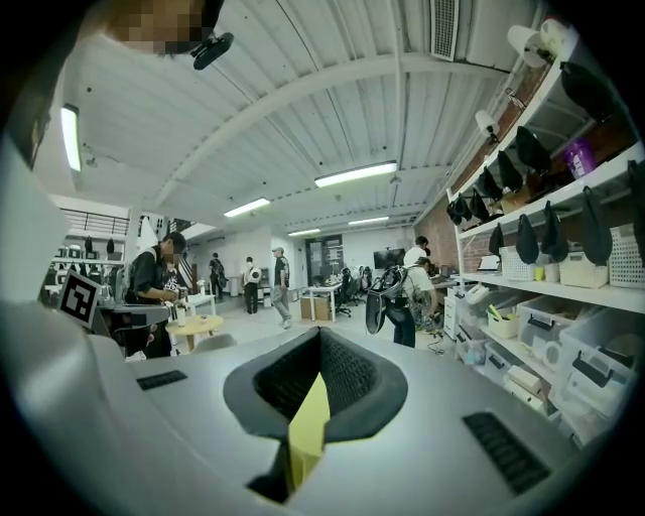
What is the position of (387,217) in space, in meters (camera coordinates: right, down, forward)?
(1.838, -1.052, 4.081)

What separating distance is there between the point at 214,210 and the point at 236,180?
145.9cm

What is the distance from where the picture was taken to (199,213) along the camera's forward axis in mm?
3259

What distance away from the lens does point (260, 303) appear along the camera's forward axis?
4537 mm

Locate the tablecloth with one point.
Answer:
(307, 425)

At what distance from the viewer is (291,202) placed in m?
3.46

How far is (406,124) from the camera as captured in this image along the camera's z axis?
141.9cm

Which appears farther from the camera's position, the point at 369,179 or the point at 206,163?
the point at 369,179

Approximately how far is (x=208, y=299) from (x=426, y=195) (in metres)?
5.40

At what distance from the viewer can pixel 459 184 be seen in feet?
6.41

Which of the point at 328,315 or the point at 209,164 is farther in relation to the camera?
the point at 328,315

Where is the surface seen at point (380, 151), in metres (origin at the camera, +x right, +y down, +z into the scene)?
(0.865, -1.539, 1.959)

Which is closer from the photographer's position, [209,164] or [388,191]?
[209,164]

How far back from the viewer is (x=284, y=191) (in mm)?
3064

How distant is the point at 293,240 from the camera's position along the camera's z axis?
561.6cm

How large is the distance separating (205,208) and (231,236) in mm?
2088

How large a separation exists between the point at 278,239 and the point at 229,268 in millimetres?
2117

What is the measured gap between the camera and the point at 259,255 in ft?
15.82
